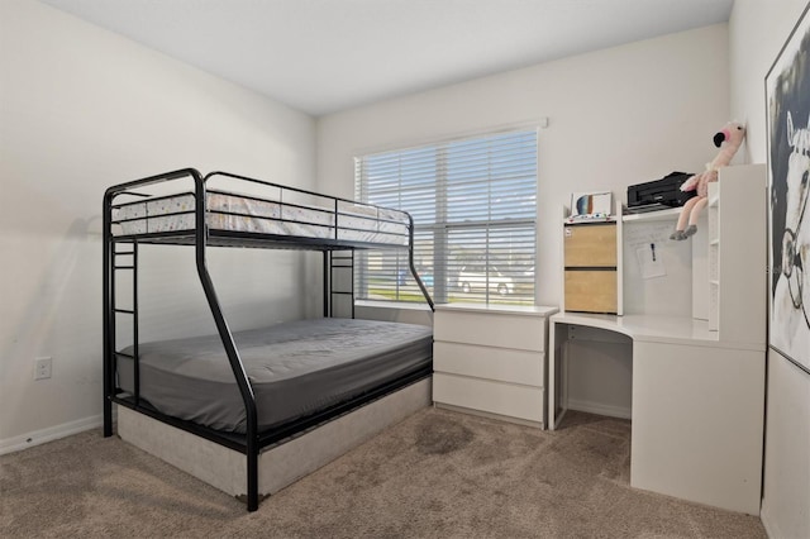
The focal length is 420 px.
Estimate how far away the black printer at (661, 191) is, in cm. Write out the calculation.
Edge pixels: (626, 199), (696, 192)
Actual size ≈ 39.3 cm
Size in pixels = sqrt((696 - 626)^2 + (199 - 192)^2) = 70 px
Distance = focal length * actual size / size in pixels = 420 * 39.3 / 70 = 235.8 cm
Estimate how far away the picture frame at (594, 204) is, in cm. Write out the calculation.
Edge pixels: (570, 206), (613, 204)
Actual size ≈ 28.1 cm
Size in pixels = sqrt((613 - 570)^2 + (206 - 204)^2) = 43 px
Distance = focal length * actual size / size in pixels = 420 * 28.1 / 43 = 274.5 cm
